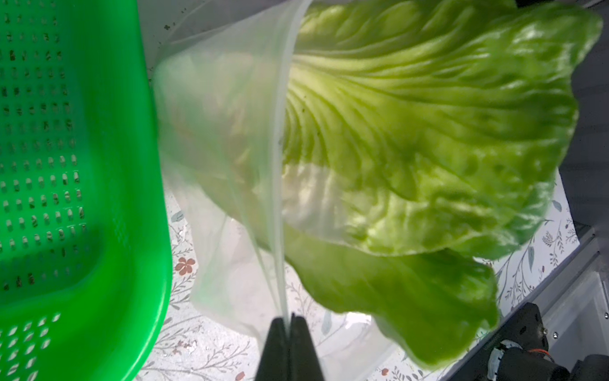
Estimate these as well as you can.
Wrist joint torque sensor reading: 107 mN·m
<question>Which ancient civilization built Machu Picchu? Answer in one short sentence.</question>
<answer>The Inca built Machu Picchu in the 15th century.</answer>
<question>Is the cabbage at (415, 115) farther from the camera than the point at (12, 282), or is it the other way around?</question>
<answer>point at (12, 282)</answer>
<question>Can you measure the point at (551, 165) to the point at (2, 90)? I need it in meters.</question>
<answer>0.298</answer>
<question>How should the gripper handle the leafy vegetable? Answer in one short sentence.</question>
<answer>Grip it gently so the leaves don't tear or bruise.</answer>
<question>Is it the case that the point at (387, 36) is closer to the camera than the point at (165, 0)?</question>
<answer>Yes.</answer>
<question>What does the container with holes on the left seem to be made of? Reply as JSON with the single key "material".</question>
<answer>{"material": "plastic"}</answer>
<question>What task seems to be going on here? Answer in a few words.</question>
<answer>Bagging or unbagging leafy vegetables</answer>
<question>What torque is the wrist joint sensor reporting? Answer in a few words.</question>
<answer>107 mN·m</answer>
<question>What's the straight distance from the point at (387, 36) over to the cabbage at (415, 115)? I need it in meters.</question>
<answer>0.029</answer>
